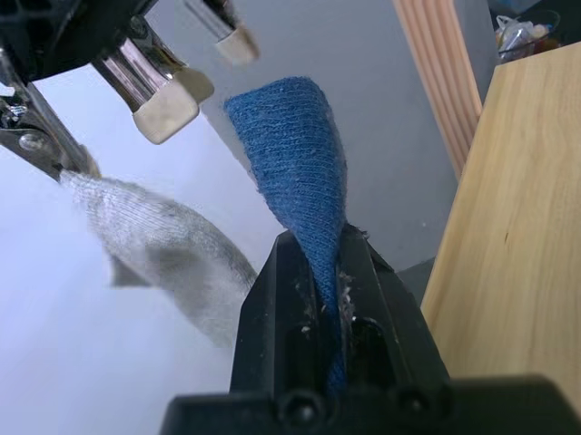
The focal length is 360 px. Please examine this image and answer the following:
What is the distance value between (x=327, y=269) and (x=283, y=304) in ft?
0.045

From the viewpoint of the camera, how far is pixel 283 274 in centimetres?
7.1

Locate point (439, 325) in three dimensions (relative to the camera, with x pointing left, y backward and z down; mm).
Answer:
(-93, -228, 70)

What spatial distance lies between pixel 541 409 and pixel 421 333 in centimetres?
2.0

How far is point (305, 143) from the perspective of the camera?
0.079 meters

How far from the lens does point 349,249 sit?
77 millimetres

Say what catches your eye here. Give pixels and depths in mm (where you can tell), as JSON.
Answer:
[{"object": "clipped grey sock", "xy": [155, 236]}, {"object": "open clip", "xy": [168, 114], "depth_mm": 108}, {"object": "blue sock", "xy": [295, 153], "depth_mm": 79}]

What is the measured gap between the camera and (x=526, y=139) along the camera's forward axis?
0.307 m

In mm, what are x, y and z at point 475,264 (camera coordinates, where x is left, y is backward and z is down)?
(-126, -248, 34)

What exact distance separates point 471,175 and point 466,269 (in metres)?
0.099

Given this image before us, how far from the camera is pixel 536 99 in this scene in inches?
13.34

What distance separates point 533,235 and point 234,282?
0.227m

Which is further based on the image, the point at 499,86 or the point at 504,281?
the point at 499,86

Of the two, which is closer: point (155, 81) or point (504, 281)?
point (155, 81)

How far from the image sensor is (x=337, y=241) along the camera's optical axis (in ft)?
0.254

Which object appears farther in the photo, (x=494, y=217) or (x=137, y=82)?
(x=494, y=217)

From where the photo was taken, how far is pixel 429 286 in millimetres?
252

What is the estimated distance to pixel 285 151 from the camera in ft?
0.261
